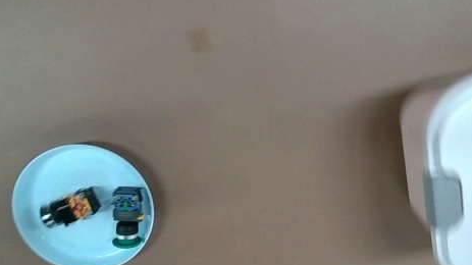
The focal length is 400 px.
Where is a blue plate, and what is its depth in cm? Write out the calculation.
Location: (81, 248)
Edge pixels: (12, 208), (153, 208)
Apparent size = 153 - 12 = 141 px
Actual size ≈ 18.4 cm
Distance from the camera = focal length * actual size / apparent size = 400 * 18.4 / 141 = 52.2 cm
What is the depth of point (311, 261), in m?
0.586
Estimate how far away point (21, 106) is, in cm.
50.8
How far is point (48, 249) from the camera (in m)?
0.550
